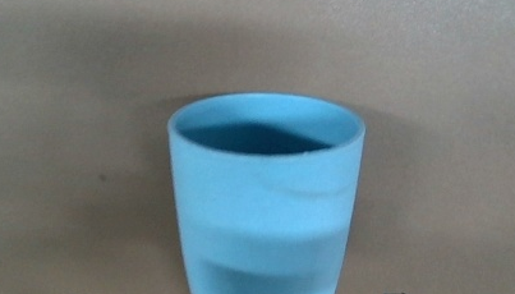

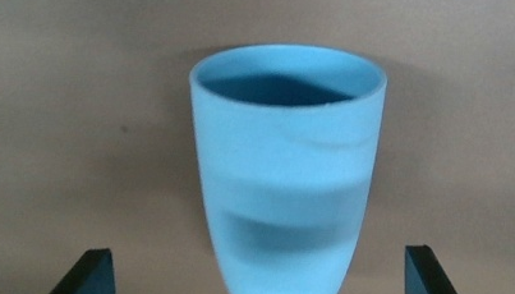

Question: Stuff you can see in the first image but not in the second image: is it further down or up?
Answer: up

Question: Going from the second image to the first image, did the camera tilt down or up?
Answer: up

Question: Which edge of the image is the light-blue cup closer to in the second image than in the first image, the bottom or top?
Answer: top

